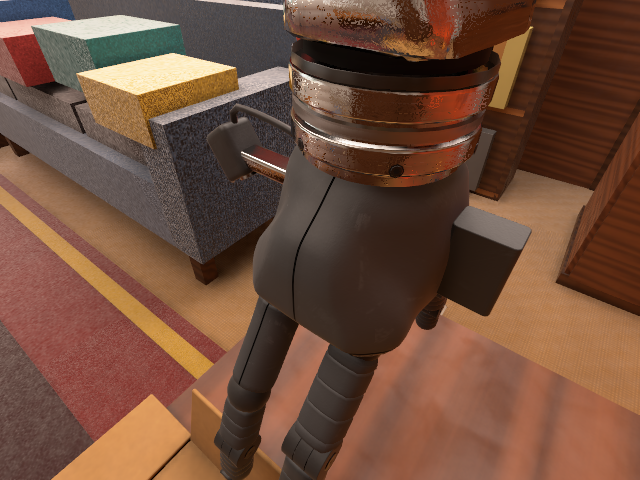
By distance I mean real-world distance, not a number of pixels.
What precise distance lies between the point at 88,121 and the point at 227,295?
2.960 feet

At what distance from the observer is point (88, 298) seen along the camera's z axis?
1440 millimetres

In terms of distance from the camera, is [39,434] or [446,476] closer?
[446,476]

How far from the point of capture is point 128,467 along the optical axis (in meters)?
0.233

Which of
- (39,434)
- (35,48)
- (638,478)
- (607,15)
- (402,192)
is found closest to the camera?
(402,192)

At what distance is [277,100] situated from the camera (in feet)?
4.257

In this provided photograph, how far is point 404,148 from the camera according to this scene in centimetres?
9.1

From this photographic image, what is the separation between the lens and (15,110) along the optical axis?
1.778 metres

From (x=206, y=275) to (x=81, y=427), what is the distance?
652mm

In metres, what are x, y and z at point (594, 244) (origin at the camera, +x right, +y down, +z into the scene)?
(1.062, 0.017, 1.372)

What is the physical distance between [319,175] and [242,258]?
160.6 centimetres

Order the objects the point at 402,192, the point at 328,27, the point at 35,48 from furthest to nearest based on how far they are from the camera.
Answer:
the point at 35,48
the point at 402,192
the point at 328,27

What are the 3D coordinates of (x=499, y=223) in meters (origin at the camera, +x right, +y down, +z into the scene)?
(0.056, -0.005, 0.111)

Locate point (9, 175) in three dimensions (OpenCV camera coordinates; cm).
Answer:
(-198.7, -41.3, 226.9)

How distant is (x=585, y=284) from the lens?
1470mm

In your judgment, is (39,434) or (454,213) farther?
(39,434)

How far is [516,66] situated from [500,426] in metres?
1.807

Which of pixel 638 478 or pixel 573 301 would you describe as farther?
pixel 573 301

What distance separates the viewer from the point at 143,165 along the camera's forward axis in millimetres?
1325

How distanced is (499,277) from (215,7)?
179.2cm

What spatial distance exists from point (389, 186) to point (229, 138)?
3.64 inches

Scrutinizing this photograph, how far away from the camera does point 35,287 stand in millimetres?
1486

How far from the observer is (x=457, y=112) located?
0.087 m
